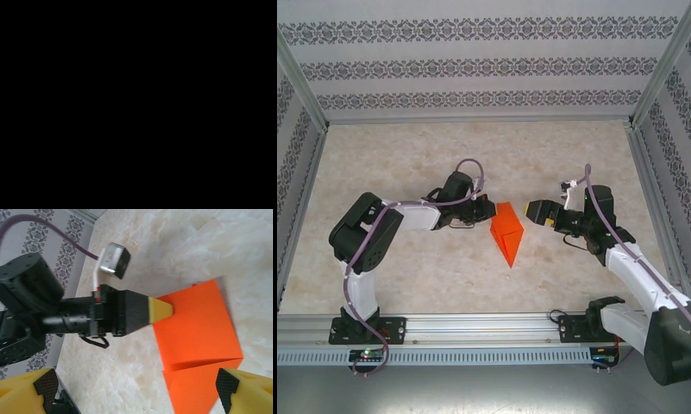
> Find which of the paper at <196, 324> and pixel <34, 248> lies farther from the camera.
Pixel <34, 248>, it's more distant.
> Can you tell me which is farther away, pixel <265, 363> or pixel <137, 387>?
pixel <137, 387>
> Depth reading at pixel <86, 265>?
Close to 72.6 centimetres.
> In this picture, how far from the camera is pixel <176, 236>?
Around 31.7 centimetres.
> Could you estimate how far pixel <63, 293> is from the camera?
23.7 centimetres or so.
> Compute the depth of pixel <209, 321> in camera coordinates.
Its depth is about 21.5 centimetres.
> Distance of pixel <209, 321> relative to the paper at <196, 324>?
Somewhere around 1.7 centimetres.
